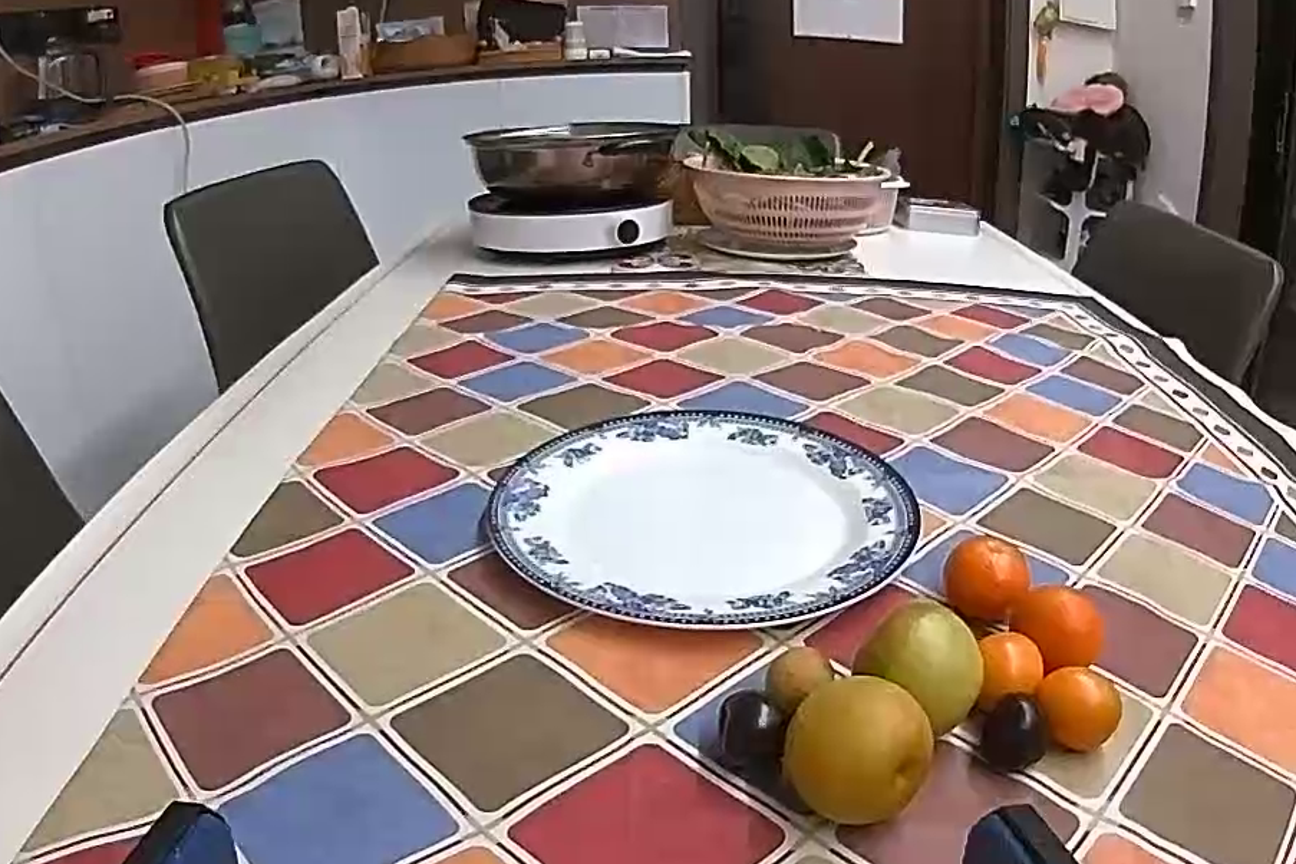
A string stretched from the yellow-green round fruit at (x=861, y=741) to the small orange at (x=988, y=573) would measure 0.141 meters.
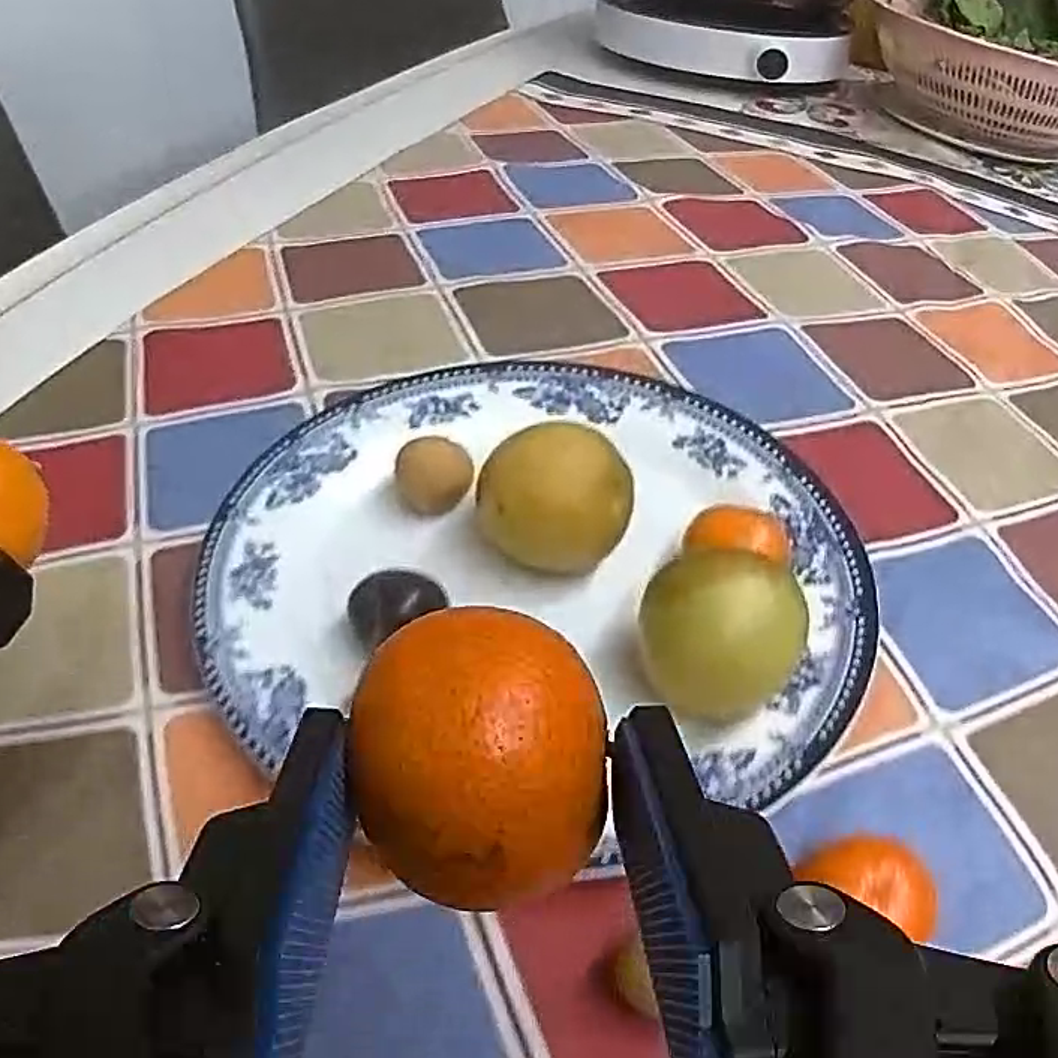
A string stretched from the tangerine at (x=474, y=742) to the pink basket at (x=982, y=93) would measure 0.733 meters.
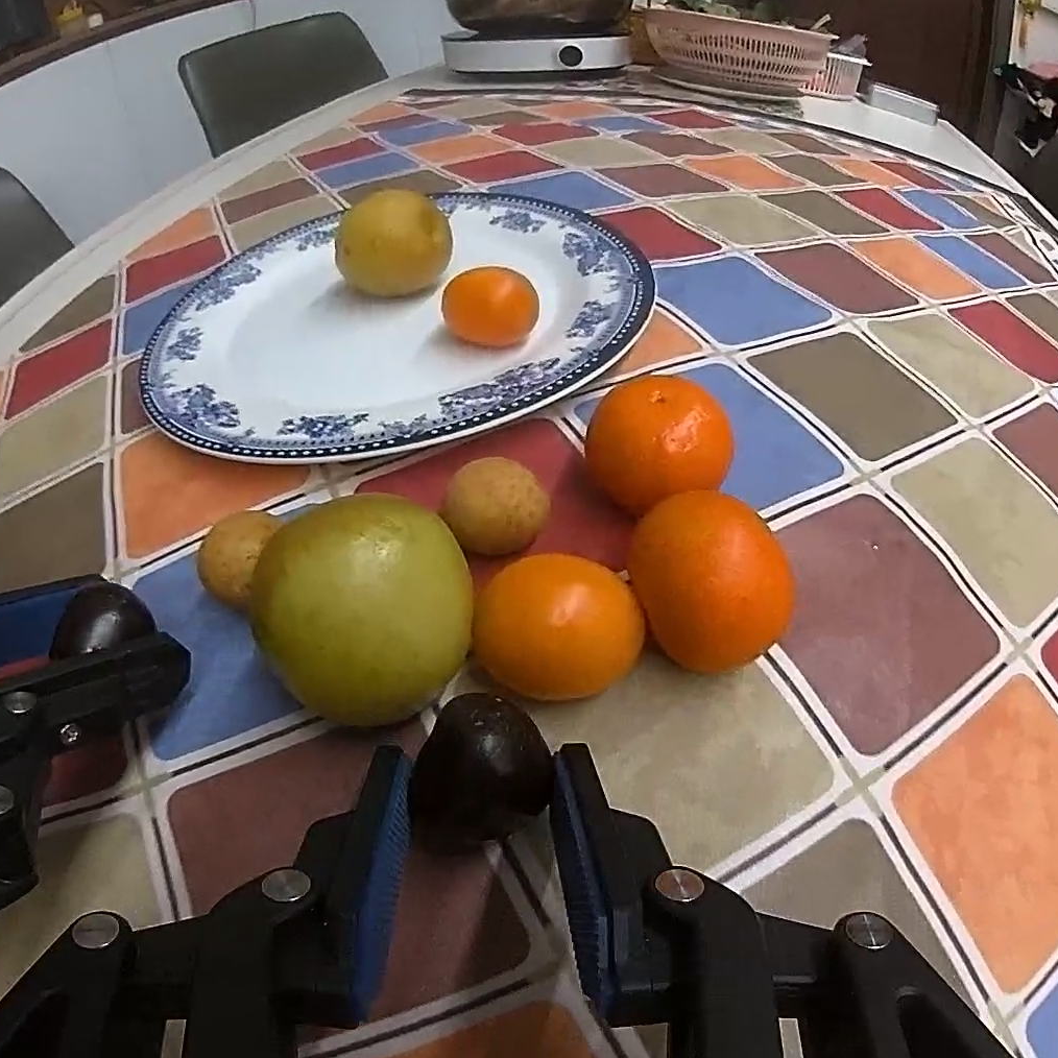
A string stretched from the yellow-green round fruit at (x=392, y=238) to the blue-and-white plate at (x=270, y=361) would measure 0.070 meters.
